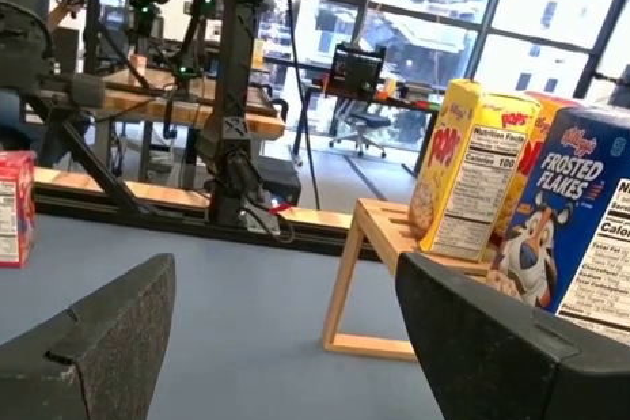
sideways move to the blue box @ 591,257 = 13.8 cm to the right
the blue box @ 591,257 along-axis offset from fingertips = 7.7 cm
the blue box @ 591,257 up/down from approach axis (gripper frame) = 3.5 cm down
